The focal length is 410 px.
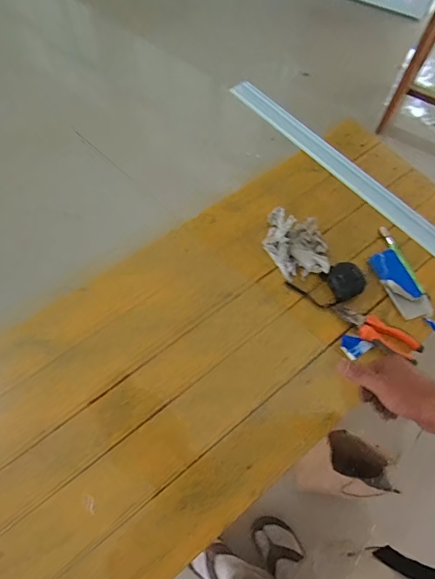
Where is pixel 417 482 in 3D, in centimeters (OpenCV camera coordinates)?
(50.7, 49.1, 103.5)

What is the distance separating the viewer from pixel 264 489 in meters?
0.62

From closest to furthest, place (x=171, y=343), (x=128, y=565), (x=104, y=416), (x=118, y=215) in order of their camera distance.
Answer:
(x=128, y=565) → (x=104, y=416) → (x=171, y=343) → (x=118, y=215)

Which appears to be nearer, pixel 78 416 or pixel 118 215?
pixel 78 416

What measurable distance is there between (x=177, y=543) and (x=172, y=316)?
0.35m

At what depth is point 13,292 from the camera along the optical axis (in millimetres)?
2251

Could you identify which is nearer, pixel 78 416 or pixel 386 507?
pixel 78 416

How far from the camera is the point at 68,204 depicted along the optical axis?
2336 millimetres

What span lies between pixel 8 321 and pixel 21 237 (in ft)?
1.52

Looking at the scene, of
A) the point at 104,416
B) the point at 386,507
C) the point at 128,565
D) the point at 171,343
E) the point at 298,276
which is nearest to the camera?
the point at 128,565

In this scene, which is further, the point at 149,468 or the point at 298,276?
the point at 298,276

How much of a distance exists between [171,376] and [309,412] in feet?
0.77

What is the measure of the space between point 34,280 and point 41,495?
1.94 metres

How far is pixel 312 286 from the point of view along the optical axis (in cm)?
78.8

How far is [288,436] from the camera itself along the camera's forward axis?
655mm

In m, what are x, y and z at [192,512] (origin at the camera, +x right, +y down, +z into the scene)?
(-0.036, 0.325, 0.592)

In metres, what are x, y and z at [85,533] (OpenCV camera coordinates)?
(-0.187, 0.347, 0.578)

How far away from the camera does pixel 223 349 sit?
706 millimetres

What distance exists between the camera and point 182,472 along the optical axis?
24.08 inches

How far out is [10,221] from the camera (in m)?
2.18

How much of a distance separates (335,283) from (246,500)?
0.40m

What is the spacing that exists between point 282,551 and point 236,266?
87.7 centimetres

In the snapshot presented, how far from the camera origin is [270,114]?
971 mm
